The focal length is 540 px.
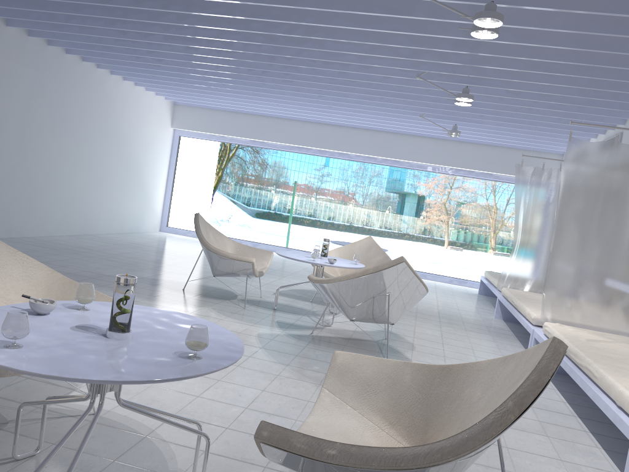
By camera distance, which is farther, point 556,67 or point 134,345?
point 556,67

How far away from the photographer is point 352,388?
201 cm

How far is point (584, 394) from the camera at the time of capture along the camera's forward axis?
3.82m

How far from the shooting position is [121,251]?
7110mm

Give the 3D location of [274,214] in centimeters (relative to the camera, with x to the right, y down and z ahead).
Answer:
(-87, -46, 1184)

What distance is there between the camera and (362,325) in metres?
4.93

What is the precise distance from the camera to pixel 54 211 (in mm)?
7547

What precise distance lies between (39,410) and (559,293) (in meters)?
3.76

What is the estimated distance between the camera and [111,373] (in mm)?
1335

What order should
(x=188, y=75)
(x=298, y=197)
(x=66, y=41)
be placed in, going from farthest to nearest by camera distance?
(x=298, y=197)
(x=188, y=75)
(x=66, y=41)

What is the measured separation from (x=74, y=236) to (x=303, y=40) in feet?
15.5

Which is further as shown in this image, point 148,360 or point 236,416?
point 236,416

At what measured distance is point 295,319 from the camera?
4723 mm

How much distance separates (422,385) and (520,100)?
4977 millimetres

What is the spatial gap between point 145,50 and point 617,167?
17.4ft

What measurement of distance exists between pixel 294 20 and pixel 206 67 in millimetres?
2687

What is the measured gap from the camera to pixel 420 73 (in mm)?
5623

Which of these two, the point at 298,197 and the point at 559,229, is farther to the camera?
the point at 298,197

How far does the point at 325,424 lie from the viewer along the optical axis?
1.82 meters

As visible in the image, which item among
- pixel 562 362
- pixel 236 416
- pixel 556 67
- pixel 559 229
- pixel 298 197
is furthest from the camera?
pixel 298 197

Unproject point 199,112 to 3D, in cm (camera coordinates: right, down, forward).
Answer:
(-215, -233, 1024)

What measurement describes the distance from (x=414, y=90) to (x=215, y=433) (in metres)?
5.00

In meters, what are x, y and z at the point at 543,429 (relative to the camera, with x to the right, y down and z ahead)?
(1.25, 1.06, 2.98)
